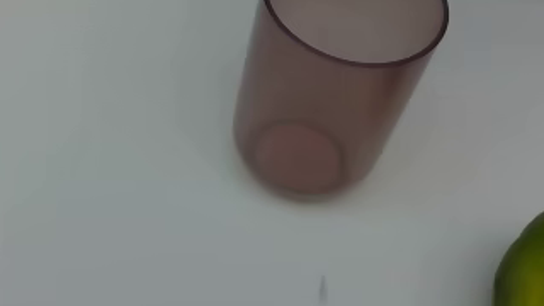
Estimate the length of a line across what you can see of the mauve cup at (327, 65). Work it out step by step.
True span: about 6.2 cm
Edges: (248, 49), (414, 84)
Span in the image = sqrt((414 - 248)^2 + (84 - 49)^2) = 170 px
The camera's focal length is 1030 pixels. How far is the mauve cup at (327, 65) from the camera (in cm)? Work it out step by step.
Depth = focal length * true span / span in the image = 1030 * 6.2 / 170 = 37.6 cm
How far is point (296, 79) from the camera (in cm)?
36.9
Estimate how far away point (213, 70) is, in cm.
47.4
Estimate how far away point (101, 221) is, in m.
0.419
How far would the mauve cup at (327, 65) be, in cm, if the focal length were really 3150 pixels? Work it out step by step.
Depth = focal length * true span / span in the image = 3150 * 6.2 / 170 = 114.9 cm
